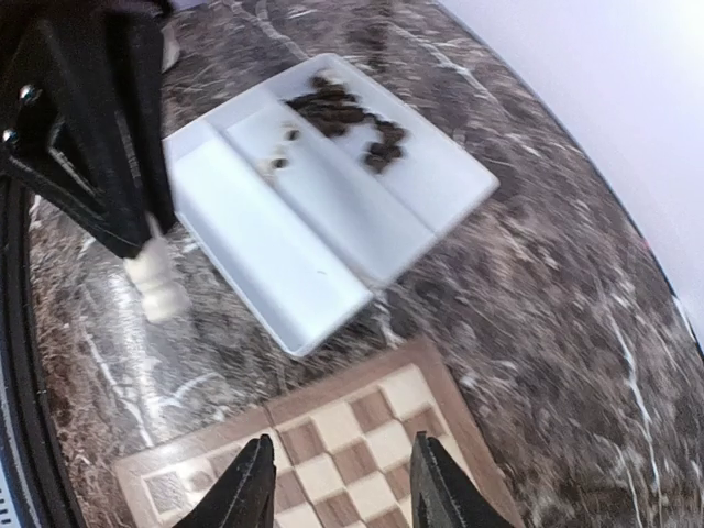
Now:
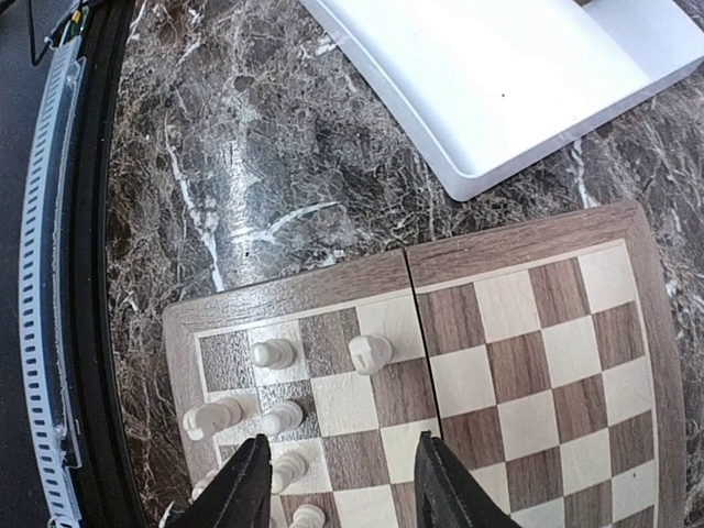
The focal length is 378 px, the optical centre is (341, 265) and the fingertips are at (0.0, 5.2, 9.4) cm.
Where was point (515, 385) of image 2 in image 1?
[354, 474]
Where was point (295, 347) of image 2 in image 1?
[209, 475]
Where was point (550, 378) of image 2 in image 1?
[378, 465]
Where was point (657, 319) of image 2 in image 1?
[452, 409]
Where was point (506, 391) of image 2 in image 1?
[350, 478]
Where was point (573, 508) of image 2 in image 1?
out of view
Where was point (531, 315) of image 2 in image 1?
[355, 429]
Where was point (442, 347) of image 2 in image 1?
[300, 459]
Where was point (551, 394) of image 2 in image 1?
[381, 474]
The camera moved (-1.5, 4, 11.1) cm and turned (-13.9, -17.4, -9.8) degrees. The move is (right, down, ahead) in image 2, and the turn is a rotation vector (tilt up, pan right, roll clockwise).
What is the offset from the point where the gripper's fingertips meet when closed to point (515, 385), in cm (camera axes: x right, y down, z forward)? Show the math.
In image 1: (354, 474)
Lens distortion: too large to triangulate
Depth by eye ≈ 16.3 cm
Right of the camera ≈ 8.4 cm
Down from the camera ≈ 5.8 cm
Offset = (right, down, depth) - fingertips = (8.4, 5.8, 16.3) - (0.0, 5.2, 9.4) = (8.4, 0.6, 6.9) cm
Between the fingers? no
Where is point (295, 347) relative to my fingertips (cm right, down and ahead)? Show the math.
In image 1: (209, 475)
Lens distortion: too large to triangulate
Depth by eye ≈ 18.6 cm
Right of the camera = (x - centre x) * depth / focal length = (295 - 341) * 18.6 / 378 = -2.3 cm
Down from the camera = (y - centre y) * depth / focal length = (347 - 265) * 18.6 / 378 = 4.0 cm
Offset = (right, down, depth) - fingertips = (-2.3, 4.0, 18.6) - (0.0, 5.2, 9.4) = (-2.3, -1.2, 9.2) cm
Between the fingers? no
